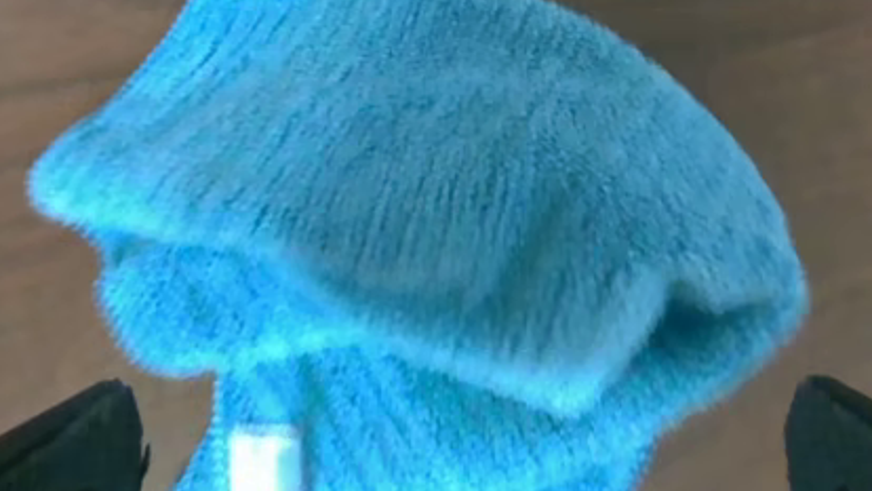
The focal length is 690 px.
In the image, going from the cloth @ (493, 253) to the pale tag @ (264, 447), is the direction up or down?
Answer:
down
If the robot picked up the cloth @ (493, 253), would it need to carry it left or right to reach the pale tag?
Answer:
left
